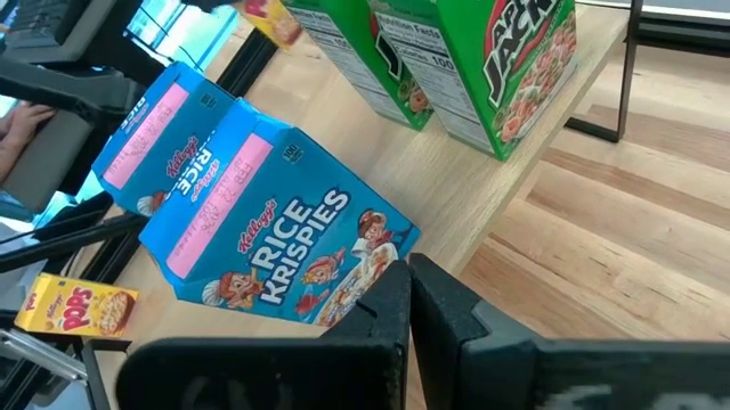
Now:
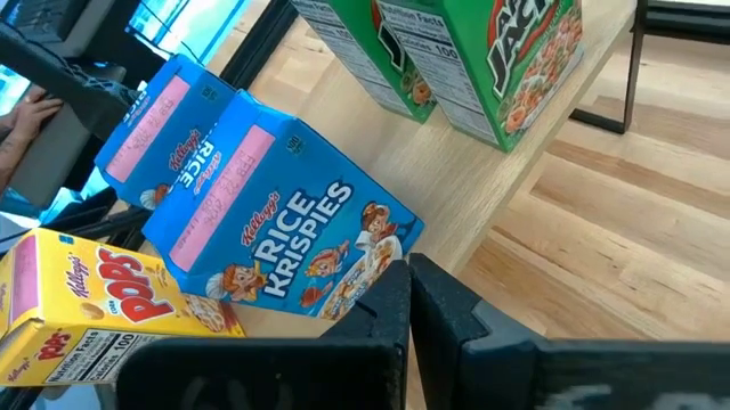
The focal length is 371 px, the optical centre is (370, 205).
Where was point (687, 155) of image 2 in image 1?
[679, 164]
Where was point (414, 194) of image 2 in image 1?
[410, 201]
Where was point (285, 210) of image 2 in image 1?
[282, 217]
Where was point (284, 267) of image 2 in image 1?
[281, 274]
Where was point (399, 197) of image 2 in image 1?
[396, 205]
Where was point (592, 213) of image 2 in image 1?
[587, 221]
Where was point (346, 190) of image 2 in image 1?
[342, 198]
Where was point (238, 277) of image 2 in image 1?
[235, 284]
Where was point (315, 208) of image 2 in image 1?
[311, 216]
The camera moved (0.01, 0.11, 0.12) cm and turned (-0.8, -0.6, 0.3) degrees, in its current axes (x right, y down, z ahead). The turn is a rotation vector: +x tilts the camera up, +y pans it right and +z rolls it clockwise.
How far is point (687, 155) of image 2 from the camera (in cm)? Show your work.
Match in image 1: (679, 164)
Lens distortion: small
With the camera's turn undone = (679, 164) rotated by (0.8, 0.6, -0.3) degrees = (686, 157)
Shift in y = 157 − 155 = 2 px, too small to triangulate
Depth by eye ≈ 29.3 cm
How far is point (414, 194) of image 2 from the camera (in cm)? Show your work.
Match in image 1: (410, 201)
Lens distortion: small
With the camera's turn undone = (410, 201) rotated by (0.8, 0.6, -0.3) degrees = (414, 196)
Shift in y = 196 − 194 = 2 px, too small to triangulate
Depth by eye ≈ 23.4 cm
